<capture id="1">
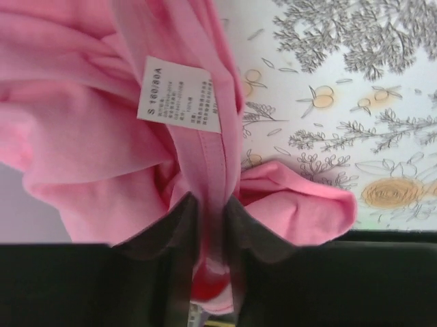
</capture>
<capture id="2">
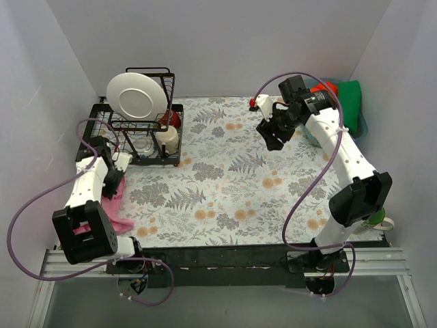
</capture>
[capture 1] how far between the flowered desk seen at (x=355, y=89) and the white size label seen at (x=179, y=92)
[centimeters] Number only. 9.8
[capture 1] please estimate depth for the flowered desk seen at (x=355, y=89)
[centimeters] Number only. 14.8
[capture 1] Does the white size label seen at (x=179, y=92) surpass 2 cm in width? yes
